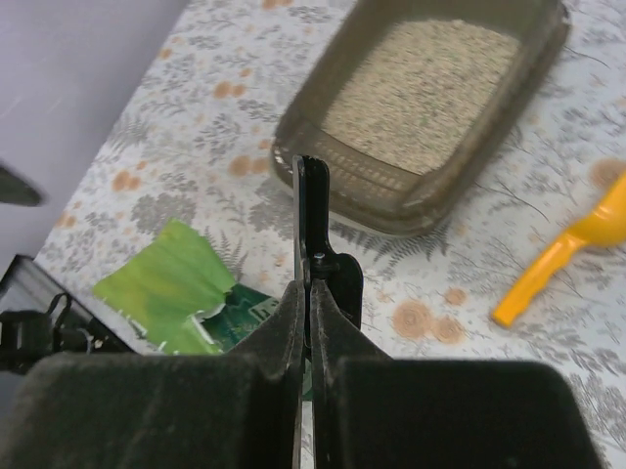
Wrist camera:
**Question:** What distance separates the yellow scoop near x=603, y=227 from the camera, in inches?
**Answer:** 13.8 in

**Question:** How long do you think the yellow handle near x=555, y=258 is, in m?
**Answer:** 0.112 m

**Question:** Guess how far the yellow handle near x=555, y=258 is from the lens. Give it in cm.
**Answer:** 37.7 cm

